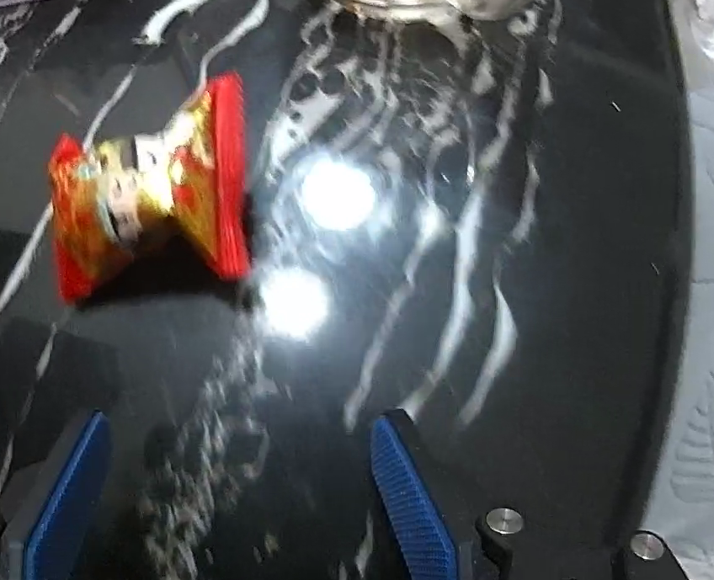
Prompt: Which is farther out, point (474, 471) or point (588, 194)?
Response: Point (588, 194).

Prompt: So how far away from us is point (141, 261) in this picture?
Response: About 0.146 metres.

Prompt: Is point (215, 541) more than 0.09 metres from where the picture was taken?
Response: Yep.

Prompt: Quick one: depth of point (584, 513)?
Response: About 0.130 metres.

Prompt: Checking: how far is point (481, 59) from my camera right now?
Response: About 0.174 metres.

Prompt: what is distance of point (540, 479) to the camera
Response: About 0.133 metres.

